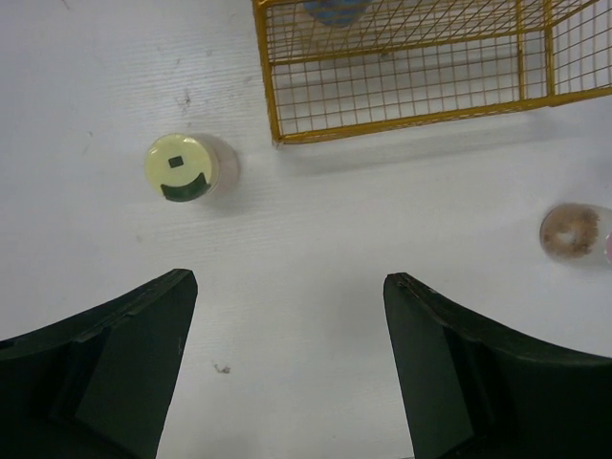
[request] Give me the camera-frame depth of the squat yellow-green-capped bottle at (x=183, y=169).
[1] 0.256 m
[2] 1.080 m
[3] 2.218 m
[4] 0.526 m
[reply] [1] 0.256 m
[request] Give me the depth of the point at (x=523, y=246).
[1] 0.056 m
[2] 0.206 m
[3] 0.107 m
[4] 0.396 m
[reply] [4] 0.396 m
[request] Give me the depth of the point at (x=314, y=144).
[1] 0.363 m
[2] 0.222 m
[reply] [1] 0.363 m
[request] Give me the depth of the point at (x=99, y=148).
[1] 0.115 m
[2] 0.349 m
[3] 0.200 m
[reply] [2] 0.349 m
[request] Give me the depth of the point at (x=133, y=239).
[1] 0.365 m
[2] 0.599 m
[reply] [1] 0.365 m
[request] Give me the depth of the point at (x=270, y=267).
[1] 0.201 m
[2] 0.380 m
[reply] [2] 0.380 m
